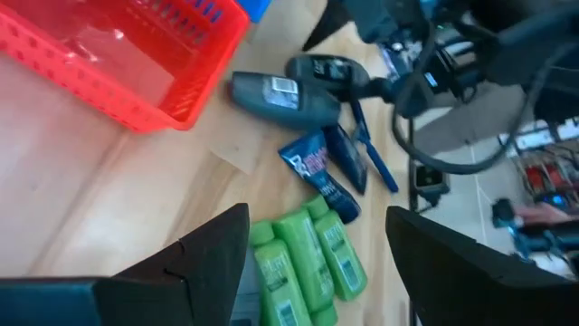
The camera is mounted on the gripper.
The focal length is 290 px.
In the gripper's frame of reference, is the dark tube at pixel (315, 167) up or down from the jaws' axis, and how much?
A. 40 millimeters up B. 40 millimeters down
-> B
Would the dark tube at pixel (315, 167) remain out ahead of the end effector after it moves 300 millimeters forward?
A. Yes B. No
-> B
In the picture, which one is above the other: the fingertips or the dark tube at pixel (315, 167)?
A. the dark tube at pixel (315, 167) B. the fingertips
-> A
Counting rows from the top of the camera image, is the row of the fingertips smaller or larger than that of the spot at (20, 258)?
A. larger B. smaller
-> B
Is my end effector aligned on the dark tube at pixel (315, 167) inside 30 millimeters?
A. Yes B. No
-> B
